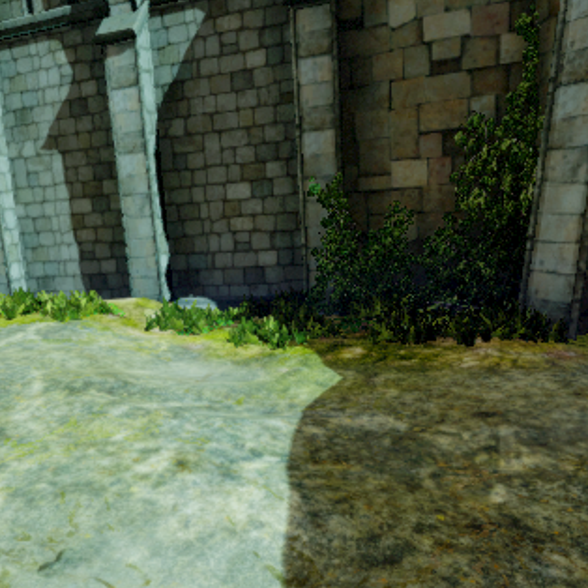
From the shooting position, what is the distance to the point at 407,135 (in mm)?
10536

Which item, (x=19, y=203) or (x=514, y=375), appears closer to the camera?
(x=514, y=375)

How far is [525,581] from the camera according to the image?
327 cm

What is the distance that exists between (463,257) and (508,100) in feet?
8.12

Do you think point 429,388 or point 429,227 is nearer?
point 429,388

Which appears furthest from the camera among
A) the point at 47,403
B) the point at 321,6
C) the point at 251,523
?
the point at 321,6

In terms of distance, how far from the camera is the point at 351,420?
19.1 feet

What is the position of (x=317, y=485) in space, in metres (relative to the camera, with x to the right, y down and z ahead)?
(0.16, 1.39, 4.17)

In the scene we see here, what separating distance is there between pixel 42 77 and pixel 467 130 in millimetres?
8414

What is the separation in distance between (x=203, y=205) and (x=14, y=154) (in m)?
4.57

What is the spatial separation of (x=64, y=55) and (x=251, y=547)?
38.0 ft

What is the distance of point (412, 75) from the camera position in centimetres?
1042

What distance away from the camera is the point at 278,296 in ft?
36.4

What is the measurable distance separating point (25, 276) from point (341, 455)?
10589 mm

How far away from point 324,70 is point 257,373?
17.9ft

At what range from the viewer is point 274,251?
1138 centimetres

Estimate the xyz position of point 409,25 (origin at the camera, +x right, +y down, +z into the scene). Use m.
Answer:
(1.81, -4.25, 10.37)

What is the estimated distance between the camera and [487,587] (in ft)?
10.5

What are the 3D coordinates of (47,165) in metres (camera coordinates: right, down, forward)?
(-5.20, -2.62, 12.64)

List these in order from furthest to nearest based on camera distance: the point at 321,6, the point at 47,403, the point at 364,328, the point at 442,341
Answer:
the point at 321,6 → the point at 364,328 → the point at 442,341 → the point at 47,403

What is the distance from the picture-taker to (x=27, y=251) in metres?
13.0

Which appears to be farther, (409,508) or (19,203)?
(19,203)

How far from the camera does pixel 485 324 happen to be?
8573mm
